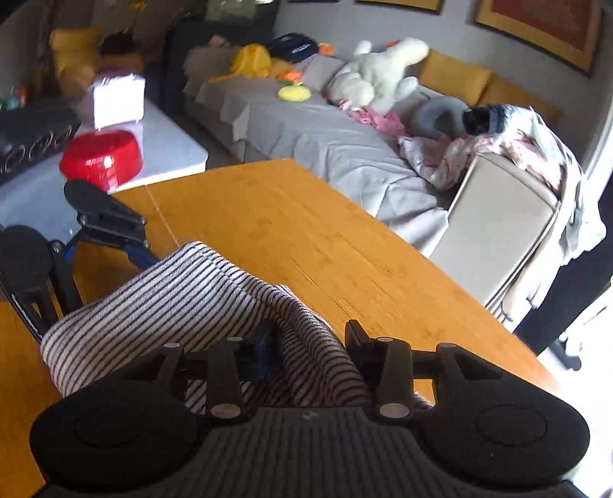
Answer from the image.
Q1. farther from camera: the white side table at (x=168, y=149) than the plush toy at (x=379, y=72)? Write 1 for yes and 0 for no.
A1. 0

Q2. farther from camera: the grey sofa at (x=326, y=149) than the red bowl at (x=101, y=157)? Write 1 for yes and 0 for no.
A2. 1

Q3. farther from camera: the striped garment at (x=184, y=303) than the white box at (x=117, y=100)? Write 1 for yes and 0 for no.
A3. 0

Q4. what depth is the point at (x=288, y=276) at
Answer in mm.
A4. 287 mm

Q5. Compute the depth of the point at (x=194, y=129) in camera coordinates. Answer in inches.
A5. 67.6 in

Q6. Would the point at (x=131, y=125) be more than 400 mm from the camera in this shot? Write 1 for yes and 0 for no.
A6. 1

